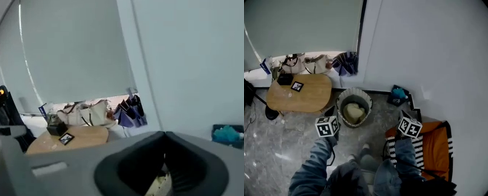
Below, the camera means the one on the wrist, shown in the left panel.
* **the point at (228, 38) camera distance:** 0.395 m
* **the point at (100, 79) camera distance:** 1.097 m
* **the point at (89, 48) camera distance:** 0.997 m
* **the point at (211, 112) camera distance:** 0.670 m
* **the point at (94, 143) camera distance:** 0.886 m
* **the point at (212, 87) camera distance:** 0.583 m
